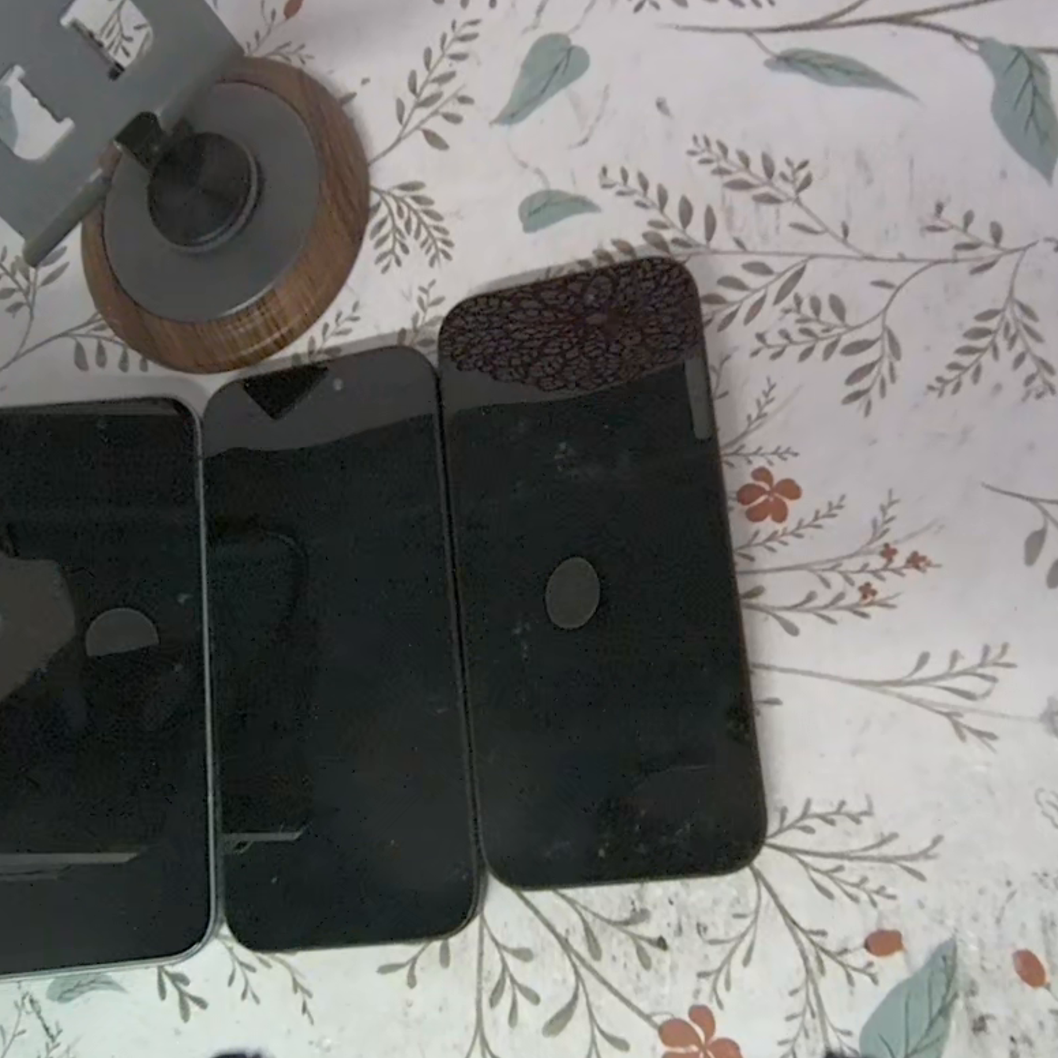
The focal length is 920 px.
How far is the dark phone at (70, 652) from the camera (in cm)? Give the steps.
Real size ≈ 15.0 cm
Opposite edges: (61, 405), (82, 965)
Apparent size = √((82 - 61)² + (965 - 405)²) = 560 px
Depth = focal length · real size / apparent size = 920 · 15.0 / 560 = 24.6 cm
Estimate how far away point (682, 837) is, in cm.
21.7
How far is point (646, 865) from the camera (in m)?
0.218
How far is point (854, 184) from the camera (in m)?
0.240
